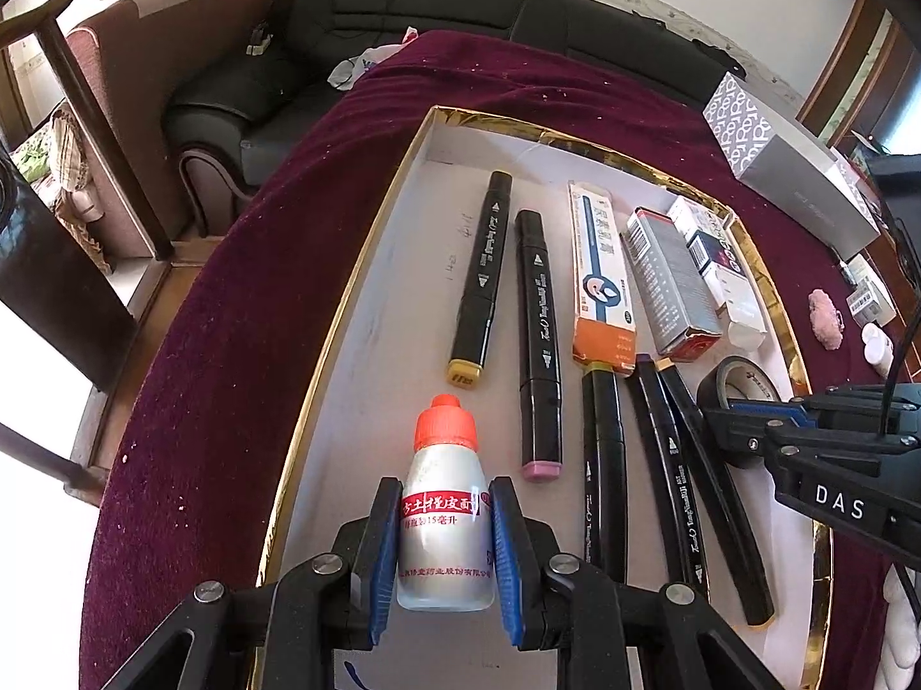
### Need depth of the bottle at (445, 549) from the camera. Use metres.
0.097 metres.

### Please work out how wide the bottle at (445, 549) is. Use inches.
1.0 inches.

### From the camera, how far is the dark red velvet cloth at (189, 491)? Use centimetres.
11.6 centimetres.

